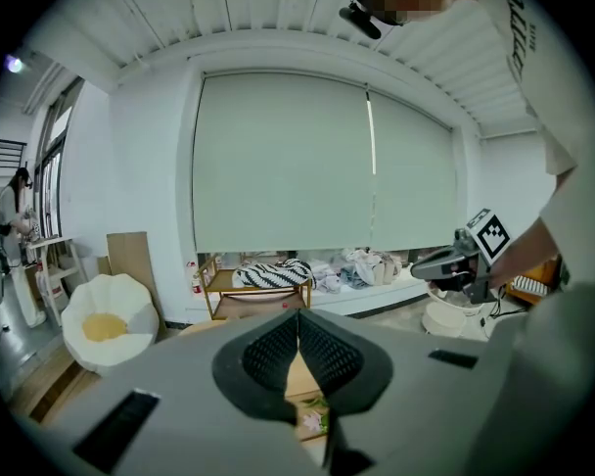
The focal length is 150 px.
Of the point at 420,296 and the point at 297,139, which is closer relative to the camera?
the point at 297,139

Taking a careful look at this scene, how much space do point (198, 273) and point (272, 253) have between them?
2.519 feet

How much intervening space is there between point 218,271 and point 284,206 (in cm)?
76.7

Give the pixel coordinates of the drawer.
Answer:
(309,415)

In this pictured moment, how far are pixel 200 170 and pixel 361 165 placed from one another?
1516 mm

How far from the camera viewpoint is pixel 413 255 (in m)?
1.715

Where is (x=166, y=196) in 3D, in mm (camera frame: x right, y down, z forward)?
(-1024, -325, 918)

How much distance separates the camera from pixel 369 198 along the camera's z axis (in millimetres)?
1387

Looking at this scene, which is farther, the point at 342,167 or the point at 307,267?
the point at 342,167

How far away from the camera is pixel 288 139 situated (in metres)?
1.169

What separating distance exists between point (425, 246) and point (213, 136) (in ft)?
9.024

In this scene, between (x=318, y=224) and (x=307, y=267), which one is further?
(x=318, y=224)

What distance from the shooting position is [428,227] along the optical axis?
5.249 feet

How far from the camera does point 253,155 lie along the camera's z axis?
1.156 meters

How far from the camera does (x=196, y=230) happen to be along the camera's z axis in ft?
3.936

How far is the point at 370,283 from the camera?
52.12 inches

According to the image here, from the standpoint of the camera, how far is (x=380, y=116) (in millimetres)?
1234

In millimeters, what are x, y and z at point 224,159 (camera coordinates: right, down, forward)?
(-635, -687, 1125)
